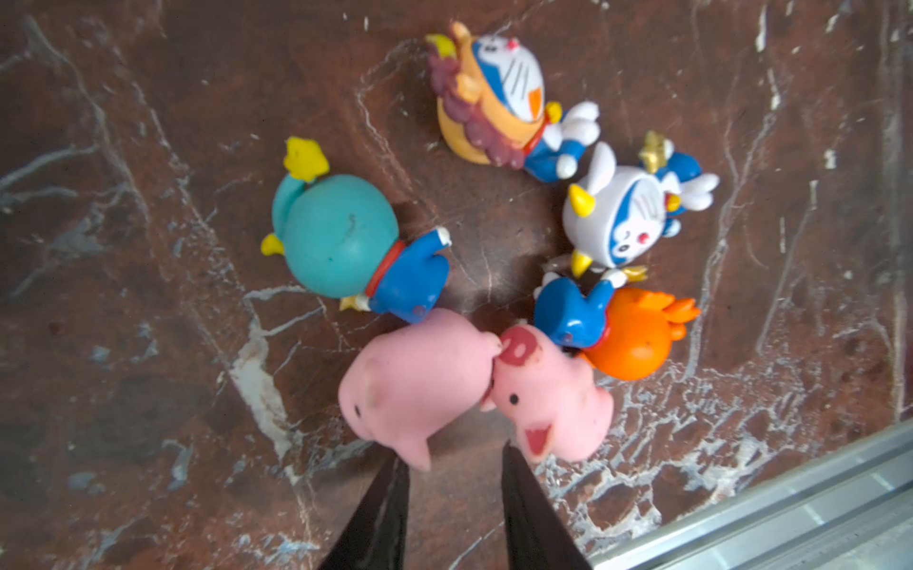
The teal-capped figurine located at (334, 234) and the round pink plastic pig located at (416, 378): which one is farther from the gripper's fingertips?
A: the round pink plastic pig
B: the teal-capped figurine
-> B
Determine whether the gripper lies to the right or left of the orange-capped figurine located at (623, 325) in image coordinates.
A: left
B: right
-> A
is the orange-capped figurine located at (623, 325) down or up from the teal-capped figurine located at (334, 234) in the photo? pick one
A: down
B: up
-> A
